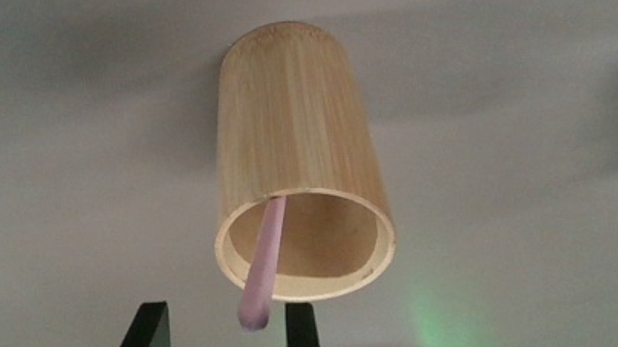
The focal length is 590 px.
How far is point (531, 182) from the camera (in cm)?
43.2
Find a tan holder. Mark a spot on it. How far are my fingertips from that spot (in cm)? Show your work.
Where the fingertips would meet: pixel (227, 330), depth ≈ 16.4 cm
Tan holder: pixel (302, 167), depth ≈ 24.4 cm
Forward = object depth - fingertip depth = 24.4 - 16.4 = 8.0 cm
Right of the fingertips ≈ 2.5 cm
Down from the fingertips ≈ -3.8 cm
Straight-line distance = sqrt(forward^2 + right^2 + down^2) = sqrt(8.0^2 + 2.5^2 + (-3.8)^2) = 9.2 cm
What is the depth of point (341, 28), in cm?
33.5
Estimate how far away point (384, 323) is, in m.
0.550
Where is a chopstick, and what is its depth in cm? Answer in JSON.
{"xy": [263, 268], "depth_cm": 19.6}
